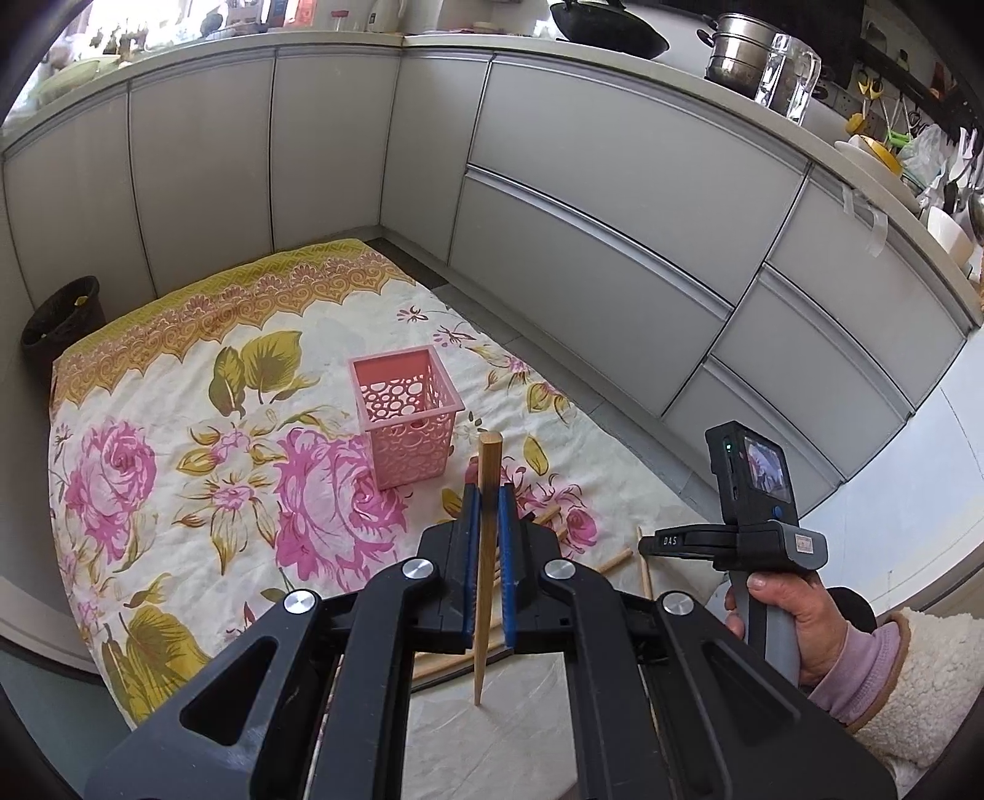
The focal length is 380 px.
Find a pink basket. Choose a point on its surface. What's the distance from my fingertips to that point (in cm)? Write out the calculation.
Where the fingertips would meet: pixel (491, 501), depth ~ 13.1 cm
Pink basket: pixel (408, 401), depth ~ 35.6 cm
Forward = object depth - fingertip depth = 35.6 - 13.1 = 22.5 cm
Right of the fingertips ~ -8.0 cm
Down from the fingertips ~ -3.6 cm
Straight-line distance = sqrt(forward**2 + right**2 + down**2) = sqrt(22.5**2 + (-8.0)**2 + (-3.6)**2) = 24.1 cm
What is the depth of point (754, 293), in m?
0.543
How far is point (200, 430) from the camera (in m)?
0.316
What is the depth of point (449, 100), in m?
0.771
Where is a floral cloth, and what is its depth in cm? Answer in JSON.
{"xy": [213, 484], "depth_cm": 28.7}
